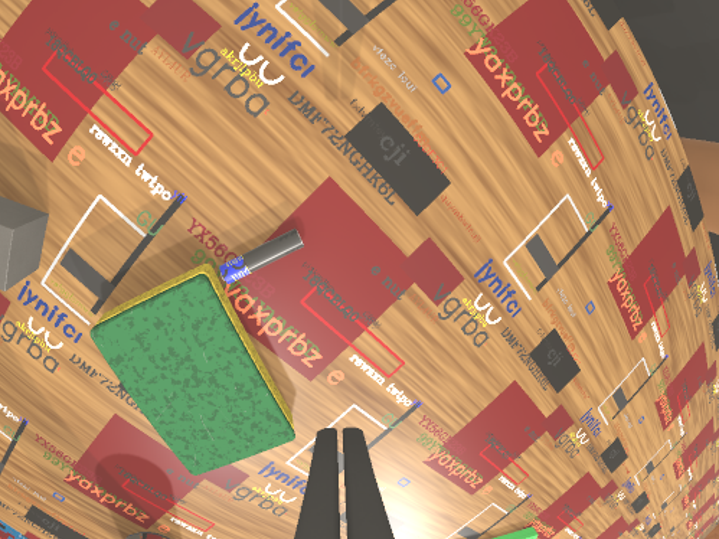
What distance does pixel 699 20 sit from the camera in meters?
0.30

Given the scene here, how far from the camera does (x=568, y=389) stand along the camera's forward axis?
0.30 metres

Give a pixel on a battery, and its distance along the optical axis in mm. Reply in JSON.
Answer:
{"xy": [261, 255], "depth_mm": 202}

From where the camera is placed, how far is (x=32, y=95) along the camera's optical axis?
0.511 feet

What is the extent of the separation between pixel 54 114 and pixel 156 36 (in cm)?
6.6

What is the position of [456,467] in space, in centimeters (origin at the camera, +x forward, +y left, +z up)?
(29.5, -7.8, -15.5)

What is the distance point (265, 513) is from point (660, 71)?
68.5cm

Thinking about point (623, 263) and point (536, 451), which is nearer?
point (623, 263)

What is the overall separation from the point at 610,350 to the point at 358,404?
0.715ft

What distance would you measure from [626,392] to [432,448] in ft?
0.67

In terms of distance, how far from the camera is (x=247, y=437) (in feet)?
0.71

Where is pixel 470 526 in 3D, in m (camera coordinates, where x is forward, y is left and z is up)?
(0.330, -0.109, -0.241)

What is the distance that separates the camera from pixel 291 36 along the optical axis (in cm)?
18.2

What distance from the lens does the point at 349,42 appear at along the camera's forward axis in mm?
190

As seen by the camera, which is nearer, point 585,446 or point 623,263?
point 623,263

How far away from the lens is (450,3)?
193 millimetres

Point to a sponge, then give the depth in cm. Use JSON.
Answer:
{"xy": [195, 372], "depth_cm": 19.7}

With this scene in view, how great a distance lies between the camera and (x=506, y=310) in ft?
0.85
